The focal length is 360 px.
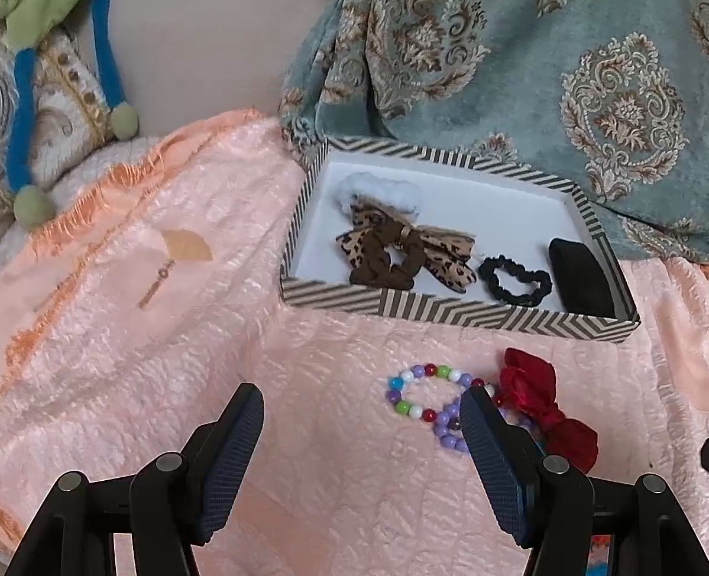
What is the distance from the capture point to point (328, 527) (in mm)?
175

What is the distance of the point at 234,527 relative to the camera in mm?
168

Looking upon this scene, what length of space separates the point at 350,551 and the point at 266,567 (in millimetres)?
49

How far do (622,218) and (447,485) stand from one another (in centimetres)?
46.2

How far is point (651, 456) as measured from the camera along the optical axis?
204 mm

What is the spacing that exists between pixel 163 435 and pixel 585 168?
0.54m

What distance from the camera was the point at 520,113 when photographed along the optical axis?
40.7 centimetres

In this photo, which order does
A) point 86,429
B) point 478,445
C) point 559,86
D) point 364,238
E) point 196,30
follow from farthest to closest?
point 196,30
point 559,86
point 364,238
point 86,429
point 478,445

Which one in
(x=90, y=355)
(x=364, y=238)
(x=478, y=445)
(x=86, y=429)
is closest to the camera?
(x=478, y=445)

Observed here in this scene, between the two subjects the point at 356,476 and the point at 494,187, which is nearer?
the point at 356,476

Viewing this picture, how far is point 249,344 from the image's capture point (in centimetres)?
25.0

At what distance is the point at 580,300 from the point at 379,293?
192mm

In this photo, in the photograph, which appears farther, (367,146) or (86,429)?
(367,146)

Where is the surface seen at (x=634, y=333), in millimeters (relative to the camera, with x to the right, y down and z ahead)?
(298, 44, 303)

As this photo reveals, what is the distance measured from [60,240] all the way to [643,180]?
76.9 cm

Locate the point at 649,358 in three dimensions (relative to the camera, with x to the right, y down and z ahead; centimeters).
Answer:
(30.5, 6.8, 28.2)

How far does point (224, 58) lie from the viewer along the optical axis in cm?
49.4

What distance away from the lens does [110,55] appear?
48.3cm

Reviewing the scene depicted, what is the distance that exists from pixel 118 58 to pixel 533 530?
83.6 centimetres

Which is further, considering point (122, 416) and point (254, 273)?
point (254, 273)

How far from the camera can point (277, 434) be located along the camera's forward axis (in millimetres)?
212

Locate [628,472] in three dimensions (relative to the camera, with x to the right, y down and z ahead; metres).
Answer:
(0.214, 0.141, 0.197)

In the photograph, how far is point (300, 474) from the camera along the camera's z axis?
19.6 cm
